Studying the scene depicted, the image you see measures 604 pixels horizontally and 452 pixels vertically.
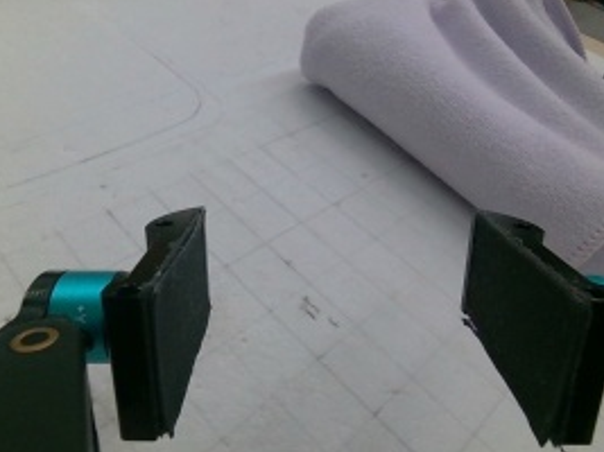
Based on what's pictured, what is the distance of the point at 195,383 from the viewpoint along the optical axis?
0.478 ft

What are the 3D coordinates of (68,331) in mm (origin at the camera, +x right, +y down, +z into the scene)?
(-32, 15, 67)

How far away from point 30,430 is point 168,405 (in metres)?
0.028

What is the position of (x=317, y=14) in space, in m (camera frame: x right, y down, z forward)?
(0.008, -0.112, 0.259)

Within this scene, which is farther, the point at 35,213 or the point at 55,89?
the point at 55,89

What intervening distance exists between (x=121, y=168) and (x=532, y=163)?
17.1 centimetres

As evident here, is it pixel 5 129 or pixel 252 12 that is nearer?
pixel 5 129

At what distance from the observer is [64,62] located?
0.837ft

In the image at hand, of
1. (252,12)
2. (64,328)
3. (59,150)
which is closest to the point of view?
(64,328)

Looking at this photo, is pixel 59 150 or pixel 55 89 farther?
pixel 55 89

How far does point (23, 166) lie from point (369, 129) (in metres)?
0.166

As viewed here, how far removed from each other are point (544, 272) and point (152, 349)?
2.44 inches

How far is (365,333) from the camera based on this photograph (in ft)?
0.557

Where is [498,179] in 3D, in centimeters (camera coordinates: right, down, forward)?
(8.3, -2.0, 20.9)

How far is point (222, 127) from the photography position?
23.9cm

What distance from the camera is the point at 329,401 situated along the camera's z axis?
0.150m

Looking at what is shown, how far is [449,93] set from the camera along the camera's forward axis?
22.3cm

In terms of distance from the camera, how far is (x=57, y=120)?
0.219 metres

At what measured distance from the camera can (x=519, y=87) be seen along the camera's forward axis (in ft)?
0.724

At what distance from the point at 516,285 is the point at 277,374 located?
88 millimetres

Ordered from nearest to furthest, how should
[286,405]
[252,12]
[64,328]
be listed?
[64,328]
[286,405]
[252,12]

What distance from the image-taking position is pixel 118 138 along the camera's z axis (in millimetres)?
219

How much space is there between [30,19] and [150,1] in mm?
79
